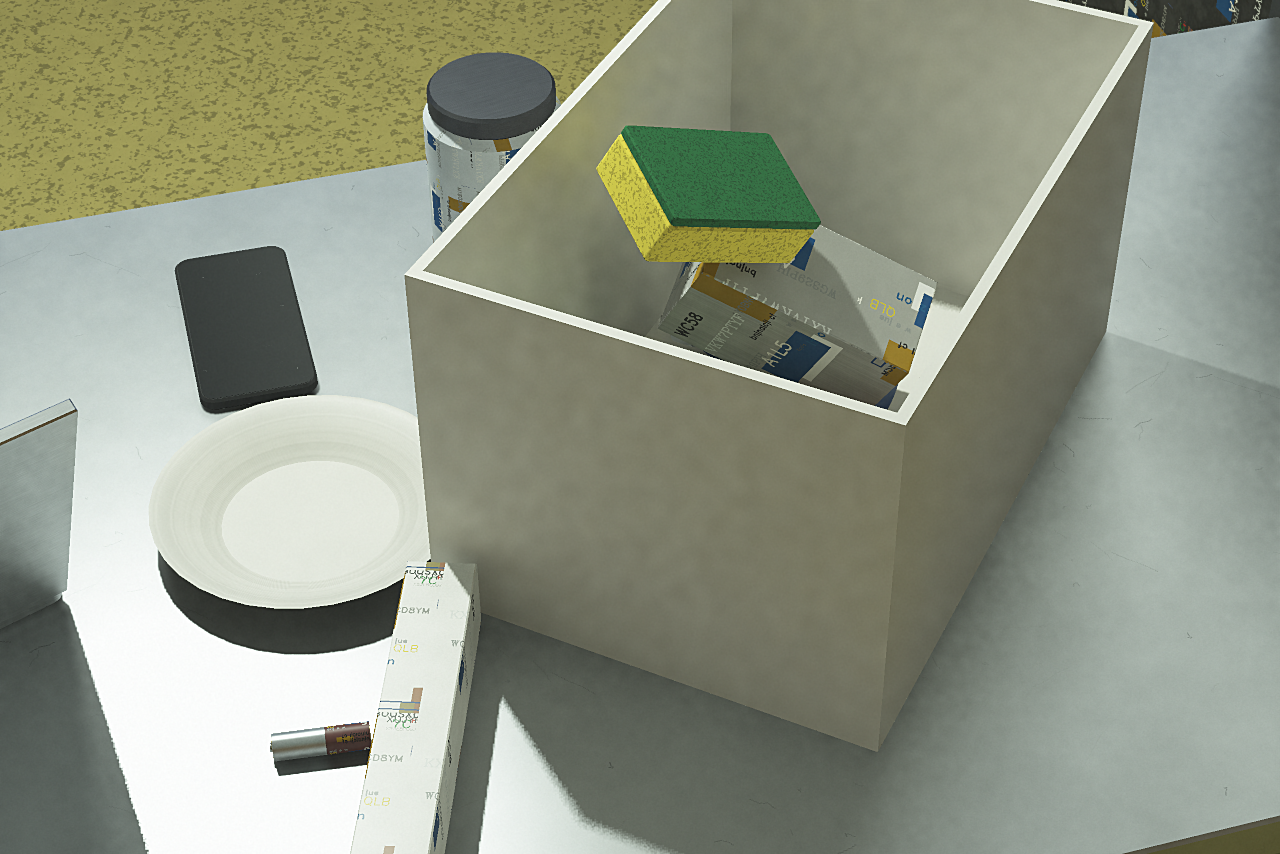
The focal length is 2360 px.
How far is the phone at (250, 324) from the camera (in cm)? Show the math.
Actual size: about 7.0 cm
Endpoints: (188, 337), (301, 315)
Size in the image = sqrt((301 - 188)^2 + (337 - 315)^2) = 115 px
Distance from the camera = focal length * actual size / size in the image = 2360 * 7.0 / 115 = 143.7 cm
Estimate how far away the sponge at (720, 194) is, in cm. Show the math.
Actual size: about 10.8 cm
Endpoints: (609, 193), (805, 195)
Size in the image = sqrt((805 - 609)^2 + (195 - 193)^2) = 196 px
Distance from the camera = focal length * actual size / size in the image = 2360 * 10.8 / 196 = 130.0 cm
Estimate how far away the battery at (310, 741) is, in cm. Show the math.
Actual size: about 5.1 cm
Endpoints: (270, 747), (370, 734)
Size in the image = sqrt((370 - 270)^2 + (747 - 734)^2) = 101 px
Distance from the camera = focal length * actual size / size in the image = 2360 * 5.1 / 101 = 119.2 cm
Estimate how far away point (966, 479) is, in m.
1.21
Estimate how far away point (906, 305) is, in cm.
130.0
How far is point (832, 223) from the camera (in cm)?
149.8
